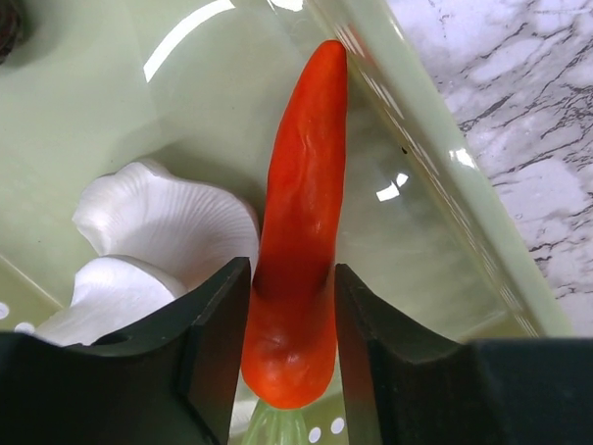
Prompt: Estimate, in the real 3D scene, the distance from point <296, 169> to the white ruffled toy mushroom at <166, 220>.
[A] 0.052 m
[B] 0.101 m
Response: A

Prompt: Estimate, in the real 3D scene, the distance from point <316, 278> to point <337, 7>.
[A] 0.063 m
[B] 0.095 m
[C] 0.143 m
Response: B

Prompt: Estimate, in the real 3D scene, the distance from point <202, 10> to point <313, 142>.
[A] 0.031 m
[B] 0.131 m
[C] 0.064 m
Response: C

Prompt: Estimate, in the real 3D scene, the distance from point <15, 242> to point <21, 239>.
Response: 0.004 m.

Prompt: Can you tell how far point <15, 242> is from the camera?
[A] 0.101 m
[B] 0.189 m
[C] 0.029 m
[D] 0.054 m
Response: B

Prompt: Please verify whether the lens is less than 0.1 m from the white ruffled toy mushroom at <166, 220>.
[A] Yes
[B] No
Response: B

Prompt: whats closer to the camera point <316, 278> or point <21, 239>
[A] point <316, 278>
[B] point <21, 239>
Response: A

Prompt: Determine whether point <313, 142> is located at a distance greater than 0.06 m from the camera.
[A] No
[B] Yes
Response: B

